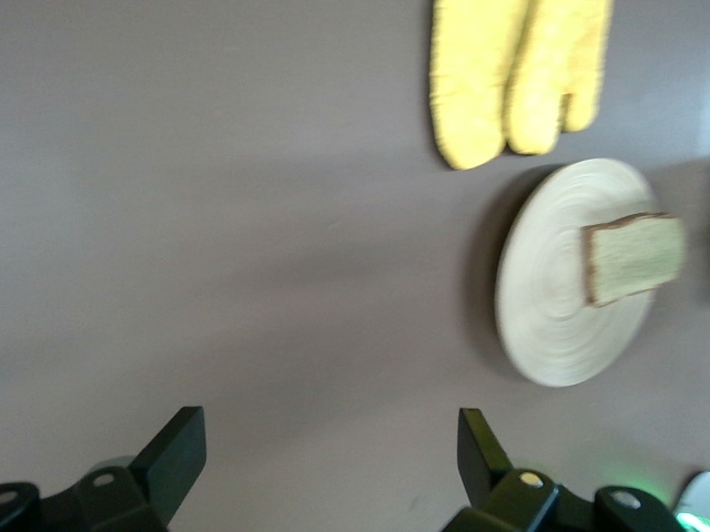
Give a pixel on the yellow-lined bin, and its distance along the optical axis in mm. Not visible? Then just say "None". None
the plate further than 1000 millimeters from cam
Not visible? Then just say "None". No.
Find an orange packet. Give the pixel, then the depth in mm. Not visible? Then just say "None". None
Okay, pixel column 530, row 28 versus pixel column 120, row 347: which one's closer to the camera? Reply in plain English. Closer: pixel column 120, row 347
